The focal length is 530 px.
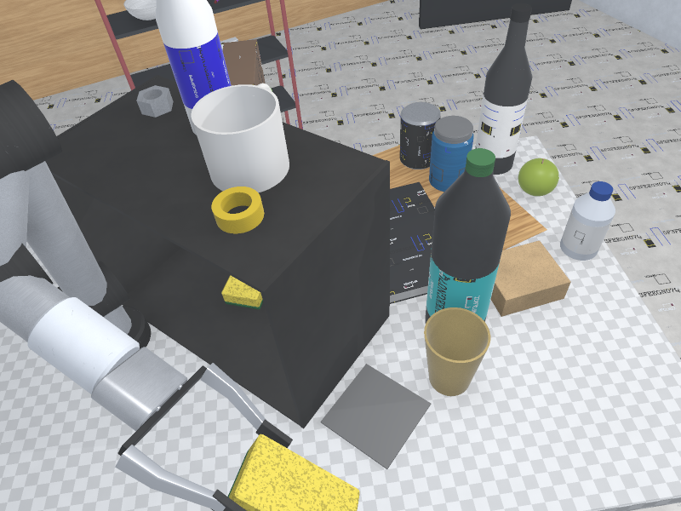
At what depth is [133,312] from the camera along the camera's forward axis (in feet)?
2.650

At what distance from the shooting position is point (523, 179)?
3.077 ft

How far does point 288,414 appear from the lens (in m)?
0.711

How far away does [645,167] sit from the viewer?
215.4 cm

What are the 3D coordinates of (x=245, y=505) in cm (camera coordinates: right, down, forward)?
(-7.7, 20.4, 42.9)

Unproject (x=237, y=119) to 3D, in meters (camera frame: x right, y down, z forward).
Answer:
(-0.117, -0.154, 0.598)

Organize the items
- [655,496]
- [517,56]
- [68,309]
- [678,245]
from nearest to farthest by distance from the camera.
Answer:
[68,309] → [655,496] → [517,56] → [678,245]

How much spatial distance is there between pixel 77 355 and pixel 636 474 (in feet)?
2.088

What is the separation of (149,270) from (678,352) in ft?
5.071

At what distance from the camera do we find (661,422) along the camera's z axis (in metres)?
0.674

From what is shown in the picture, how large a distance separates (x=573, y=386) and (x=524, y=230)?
295 millimetres

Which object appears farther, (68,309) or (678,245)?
(678,245)

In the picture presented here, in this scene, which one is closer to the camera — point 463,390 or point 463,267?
point 463,267

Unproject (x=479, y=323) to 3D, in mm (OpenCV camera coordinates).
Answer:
(177, 86, 669)

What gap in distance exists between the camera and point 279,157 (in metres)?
0.562

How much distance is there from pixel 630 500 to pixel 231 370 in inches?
20.96

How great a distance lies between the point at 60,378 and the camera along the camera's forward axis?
77.9 centimetres

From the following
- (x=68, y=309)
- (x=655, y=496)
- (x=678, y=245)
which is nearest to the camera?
(x=68, y=309)

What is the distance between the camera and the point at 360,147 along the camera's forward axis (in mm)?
2371

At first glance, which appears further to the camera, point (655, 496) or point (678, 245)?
point (678, 245)

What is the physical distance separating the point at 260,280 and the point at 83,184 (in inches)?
10.52

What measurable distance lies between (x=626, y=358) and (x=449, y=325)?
264 millimetres

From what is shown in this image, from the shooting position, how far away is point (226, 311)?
2.735 ft
